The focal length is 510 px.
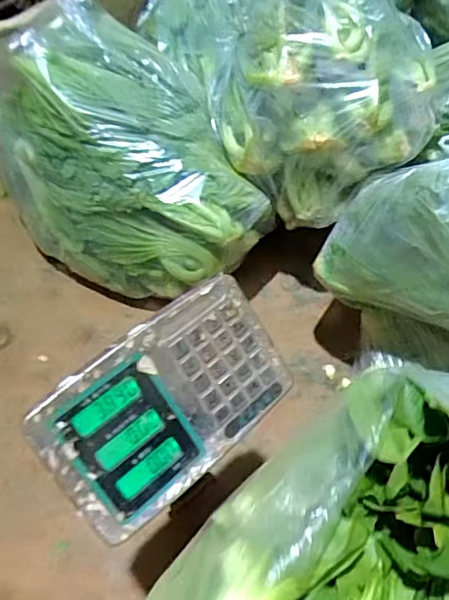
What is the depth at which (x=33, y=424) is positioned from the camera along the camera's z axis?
41.9cm

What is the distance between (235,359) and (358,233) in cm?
32.6

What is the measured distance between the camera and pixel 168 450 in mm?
470

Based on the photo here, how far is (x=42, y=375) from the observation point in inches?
35.86

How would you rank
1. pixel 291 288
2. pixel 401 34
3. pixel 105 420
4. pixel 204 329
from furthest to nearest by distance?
pixel 291 288 > pixel 401 34 > pixel 204 329 > pixel 105 420

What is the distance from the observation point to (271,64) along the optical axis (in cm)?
77.8

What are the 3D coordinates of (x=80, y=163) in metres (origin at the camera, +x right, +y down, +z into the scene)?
(-0.245, -0.231, 0.868)

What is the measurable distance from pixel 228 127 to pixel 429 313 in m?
0.450

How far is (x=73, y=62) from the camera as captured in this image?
85.5 cm

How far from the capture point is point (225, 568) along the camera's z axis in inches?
17.47

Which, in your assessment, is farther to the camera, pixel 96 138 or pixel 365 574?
pixel 96 138

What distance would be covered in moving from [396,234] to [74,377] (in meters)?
0.453

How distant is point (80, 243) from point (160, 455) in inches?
22.07

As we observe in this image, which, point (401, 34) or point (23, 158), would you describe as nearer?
point (401, 34)

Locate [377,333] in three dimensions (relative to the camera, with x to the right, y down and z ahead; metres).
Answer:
(0.259, 0.056, 0.863)

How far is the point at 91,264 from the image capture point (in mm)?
953

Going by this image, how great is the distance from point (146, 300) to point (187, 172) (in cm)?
26.5

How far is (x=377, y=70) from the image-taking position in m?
0.774

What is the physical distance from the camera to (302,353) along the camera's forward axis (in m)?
0.942

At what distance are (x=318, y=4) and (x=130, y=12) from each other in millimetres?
506

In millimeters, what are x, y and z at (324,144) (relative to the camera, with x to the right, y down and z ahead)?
(153, -239, 787)

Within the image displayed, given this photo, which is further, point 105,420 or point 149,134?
point 149,134

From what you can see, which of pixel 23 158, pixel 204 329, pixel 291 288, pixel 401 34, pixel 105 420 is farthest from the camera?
pixel 291 288
